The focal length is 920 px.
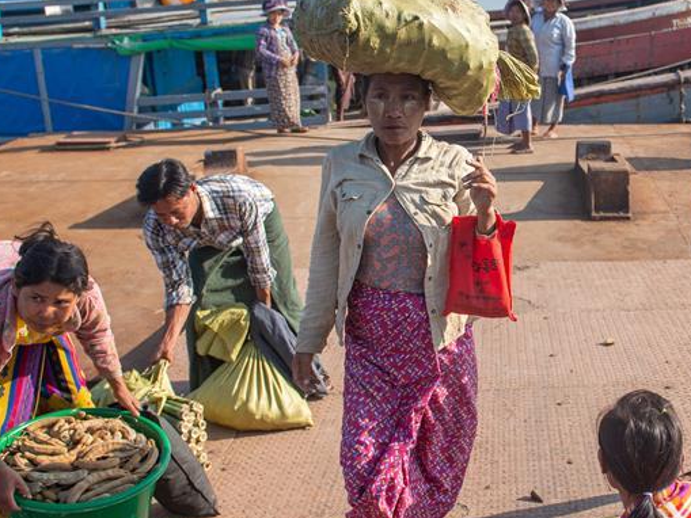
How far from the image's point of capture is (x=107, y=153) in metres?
10.5

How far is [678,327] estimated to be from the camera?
4796mm

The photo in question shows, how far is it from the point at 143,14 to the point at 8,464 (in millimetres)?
9122

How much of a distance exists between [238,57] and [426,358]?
35.6 feet

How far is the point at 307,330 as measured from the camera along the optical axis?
3.00 m

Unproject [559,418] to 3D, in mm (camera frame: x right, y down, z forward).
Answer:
(941, 700, 3994)

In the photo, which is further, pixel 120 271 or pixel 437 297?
pixel 120 271

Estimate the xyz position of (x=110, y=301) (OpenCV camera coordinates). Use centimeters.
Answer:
(-152, 28, 615)

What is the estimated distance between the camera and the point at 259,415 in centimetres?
405

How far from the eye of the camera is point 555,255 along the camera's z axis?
6289mm

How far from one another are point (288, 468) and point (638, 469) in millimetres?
2146

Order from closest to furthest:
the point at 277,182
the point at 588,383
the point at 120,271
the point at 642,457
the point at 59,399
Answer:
the point at 642,457
the point at 59,399
the point at 588,383
the point at 120,271
the point at 277,182

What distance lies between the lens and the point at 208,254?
4.03 meters

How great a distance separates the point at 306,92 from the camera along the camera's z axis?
12.0 m

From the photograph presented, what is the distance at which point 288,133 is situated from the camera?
35.8ft

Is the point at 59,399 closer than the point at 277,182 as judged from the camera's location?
Yes

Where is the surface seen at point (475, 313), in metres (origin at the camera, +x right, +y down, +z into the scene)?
(0.39, 0.16, 2.75)

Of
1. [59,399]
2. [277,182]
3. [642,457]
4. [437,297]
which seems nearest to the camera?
[642,457]

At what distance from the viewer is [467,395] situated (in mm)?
2915

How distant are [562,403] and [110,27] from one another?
407 inches

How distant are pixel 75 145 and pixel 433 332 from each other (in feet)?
28.5

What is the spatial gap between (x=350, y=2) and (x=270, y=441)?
6.98 feet

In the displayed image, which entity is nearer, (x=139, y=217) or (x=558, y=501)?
(x=558, y=501)
